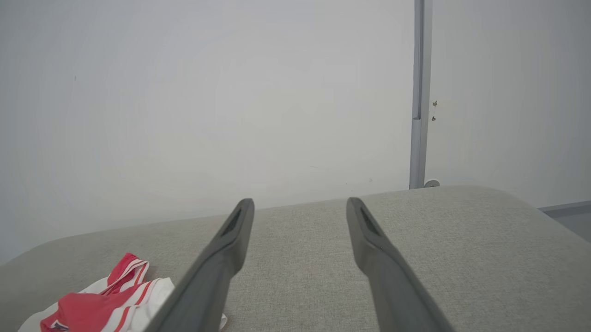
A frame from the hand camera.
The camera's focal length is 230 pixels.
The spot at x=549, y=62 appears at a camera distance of 54.3 centimeters.
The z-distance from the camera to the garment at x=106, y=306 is 20.3 centimeters.
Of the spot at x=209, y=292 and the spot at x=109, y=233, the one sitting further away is the spot at x=109, y=233.
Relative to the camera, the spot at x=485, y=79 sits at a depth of 56.0 centimeters.
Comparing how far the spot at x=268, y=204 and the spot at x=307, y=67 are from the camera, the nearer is the spot at x=307, y=67.
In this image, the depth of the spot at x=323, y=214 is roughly 40.9 centimeters.
